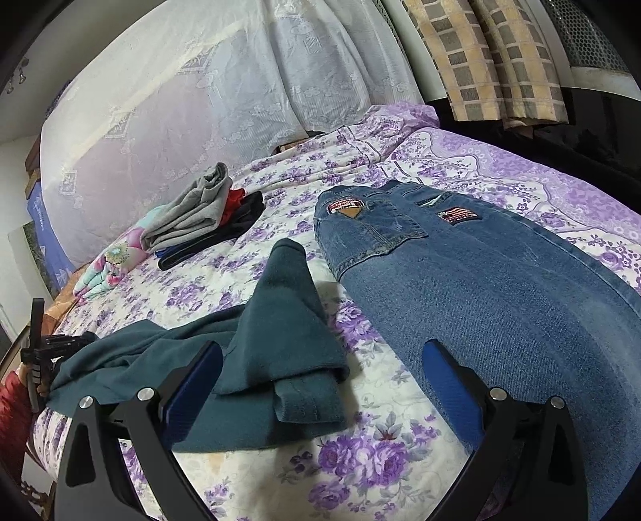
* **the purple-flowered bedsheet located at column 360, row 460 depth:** 85 millimetres
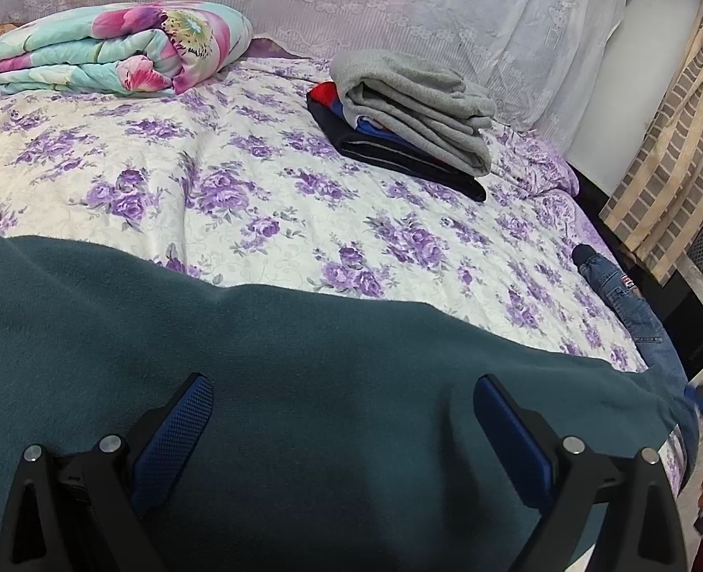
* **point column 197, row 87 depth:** 296 millimetres
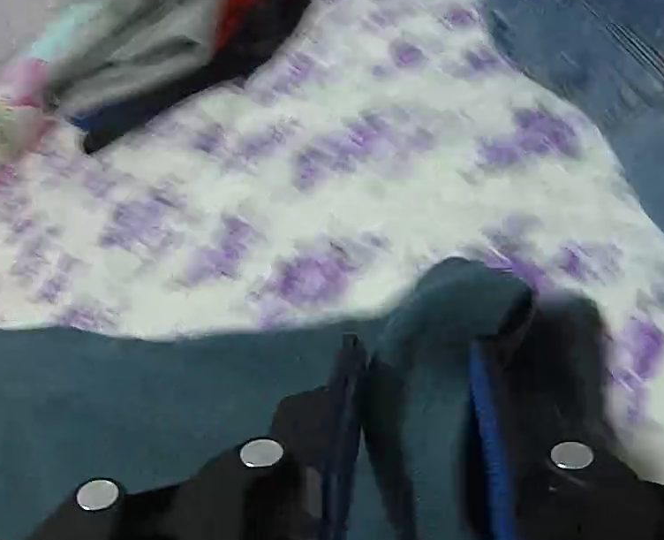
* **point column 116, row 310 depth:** 284 millimetres
